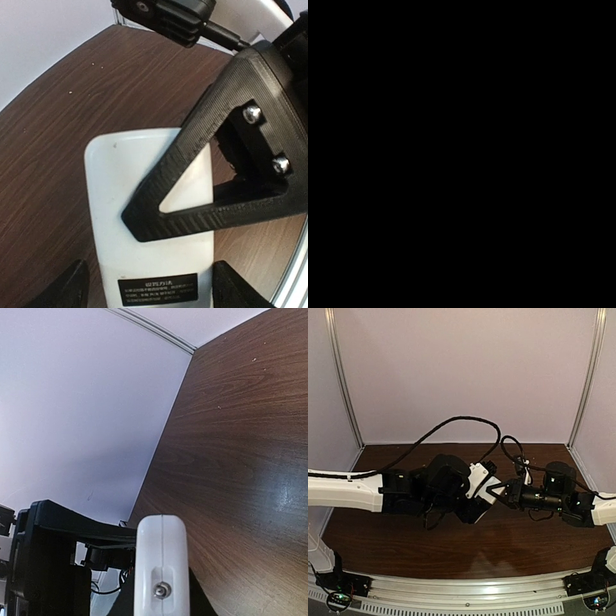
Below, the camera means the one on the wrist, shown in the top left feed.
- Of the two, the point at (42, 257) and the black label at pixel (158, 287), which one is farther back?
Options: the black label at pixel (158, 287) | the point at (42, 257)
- the point at (42, 257)
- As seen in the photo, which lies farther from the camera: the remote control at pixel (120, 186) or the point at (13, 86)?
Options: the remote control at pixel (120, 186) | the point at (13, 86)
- the point at (13, 86)
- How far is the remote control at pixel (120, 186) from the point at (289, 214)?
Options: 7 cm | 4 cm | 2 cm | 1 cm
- 7 cm
